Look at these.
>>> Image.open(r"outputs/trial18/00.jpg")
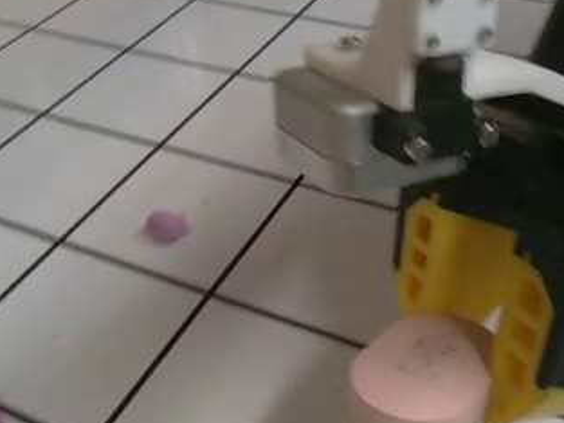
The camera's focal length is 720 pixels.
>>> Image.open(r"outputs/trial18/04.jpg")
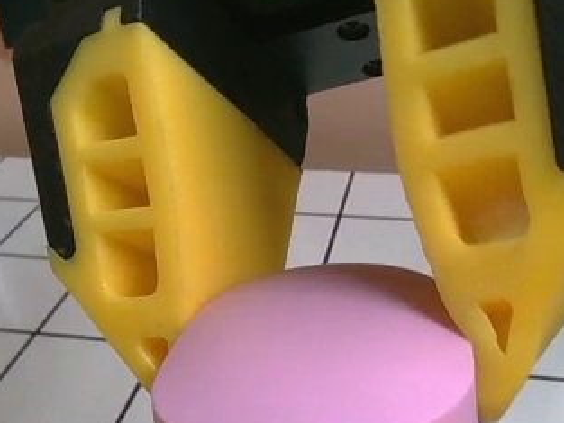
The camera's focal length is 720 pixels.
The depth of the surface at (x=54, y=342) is 523 millimetres.
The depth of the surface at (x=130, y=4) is 110 millimetres.
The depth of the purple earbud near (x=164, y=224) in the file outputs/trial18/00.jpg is 392 millimetres.
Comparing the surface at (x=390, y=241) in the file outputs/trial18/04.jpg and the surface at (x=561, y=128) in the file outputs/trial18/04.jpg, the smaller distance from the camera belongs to the surface at (x=561, y=128) in the file outputs/trial18/04.jpg.
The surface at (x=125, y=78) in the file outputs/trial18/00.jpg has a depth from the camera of 542 millimetres.
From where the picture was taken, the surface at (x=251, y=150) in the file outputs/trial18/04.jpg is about 136 millimetres away.
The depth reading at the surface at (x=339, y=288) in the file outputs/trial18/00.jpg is 363 millimetres.
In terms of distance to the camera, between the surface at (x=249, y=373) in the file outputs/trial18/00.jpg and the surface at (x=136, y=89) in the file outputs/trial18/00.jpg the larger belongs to the surface at (x=136, y=89) in the file outputs/trial18/00.jpg.
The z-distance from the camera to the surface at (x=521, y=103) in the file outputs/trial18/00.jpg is 194 millimetres.
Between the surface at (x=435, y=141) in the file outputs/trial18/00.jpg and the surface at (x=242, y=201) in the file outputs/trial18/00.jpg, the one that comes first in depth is the surface at (x=435, y=141) in the file outputs/trial18/00.jpg.
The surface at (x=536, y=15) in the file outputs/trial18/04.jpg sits 86 millimetres from the camera.
